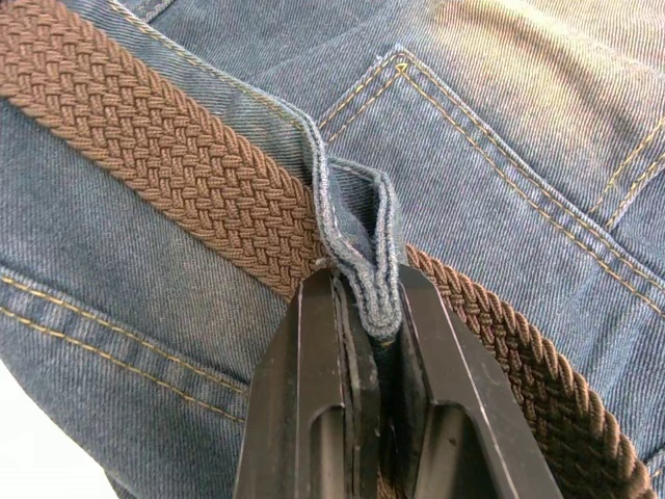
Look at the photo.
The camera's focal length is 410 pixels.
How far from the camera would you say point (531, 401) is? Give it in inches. 3.4
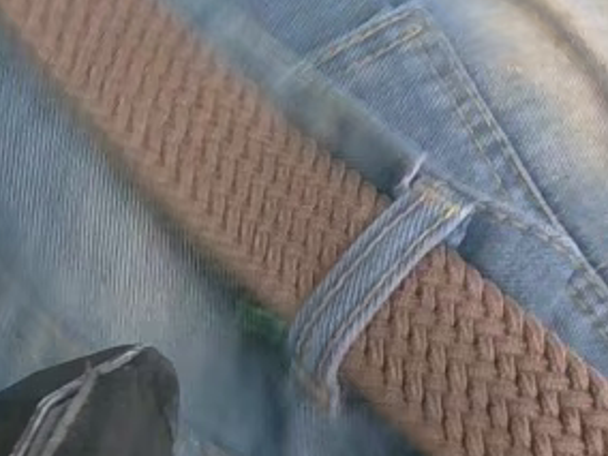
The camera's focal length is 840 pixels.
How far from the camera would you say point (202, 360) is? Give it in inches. 7.0
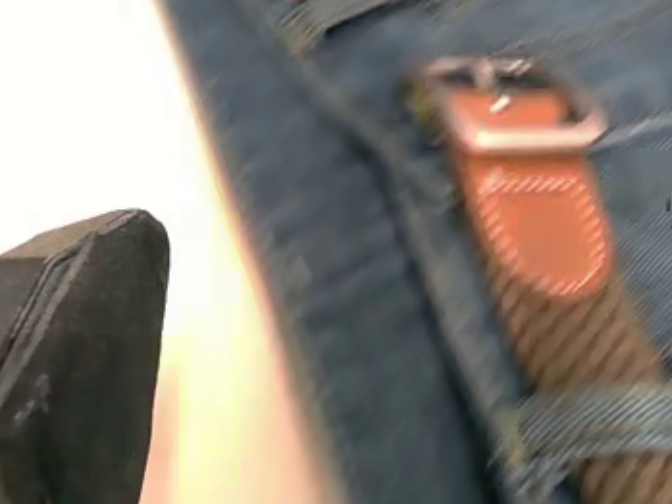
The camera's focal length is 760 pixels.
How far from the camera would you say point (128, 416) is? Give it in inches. 3.2
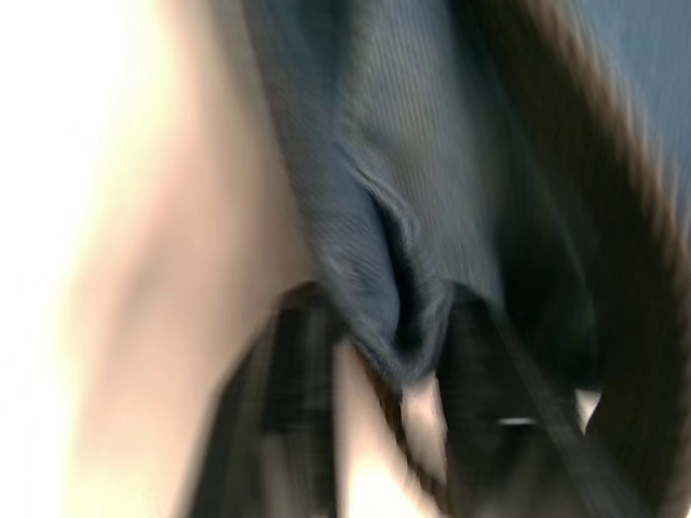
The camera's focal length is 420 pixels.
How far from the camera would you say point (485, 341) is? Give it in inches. 2.8
